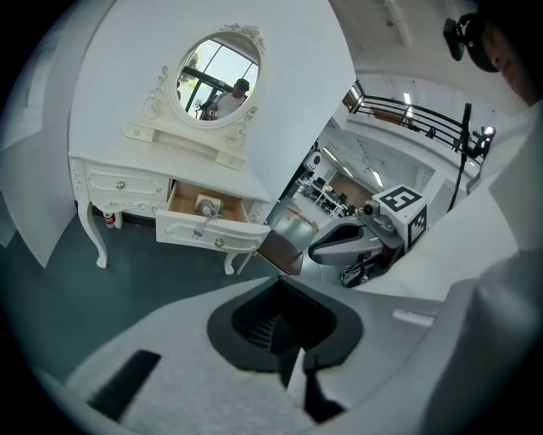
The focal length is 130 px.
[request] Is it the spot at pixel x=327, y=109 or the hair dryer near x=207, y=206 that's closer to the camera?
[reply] the hair dryer near x=207, y=206
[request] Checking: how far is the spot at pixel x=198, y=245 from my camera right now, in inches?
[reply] 16.0 inches
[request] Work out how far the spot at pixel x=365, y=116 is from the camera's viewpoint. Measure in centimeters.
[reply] 208.7 centimeters
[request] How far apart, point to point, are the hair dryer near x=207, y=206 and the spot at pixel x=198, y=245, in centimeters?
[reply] 15.8 centimeters
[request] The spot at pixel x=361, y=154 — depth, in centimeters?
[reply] 355.7 centimeters
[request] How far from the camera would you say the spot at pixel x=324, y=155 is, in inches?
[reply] 200.8 inches
